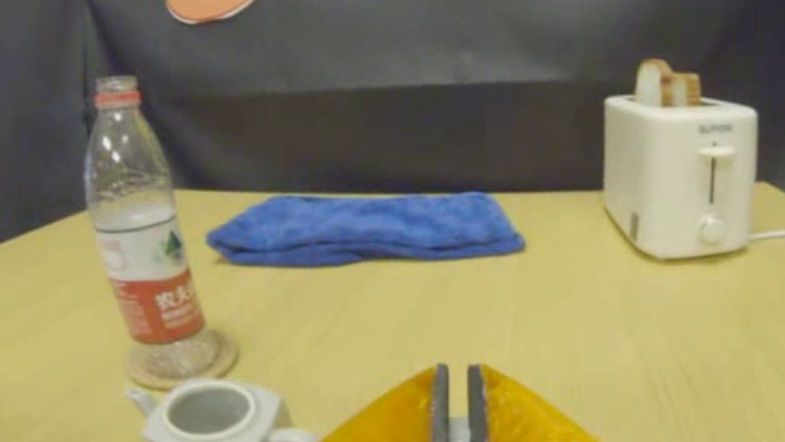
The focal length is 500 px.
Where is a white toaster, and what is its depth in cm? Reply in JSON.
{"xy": [676, 147], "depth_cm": 40.7}
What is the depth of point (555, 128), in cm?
66.8
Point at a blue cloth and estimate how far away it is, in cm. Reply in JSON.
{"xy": [302, 230], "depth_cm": 50.1}
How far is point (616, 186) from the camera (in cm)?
55.4
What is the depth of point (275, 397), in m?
0.182
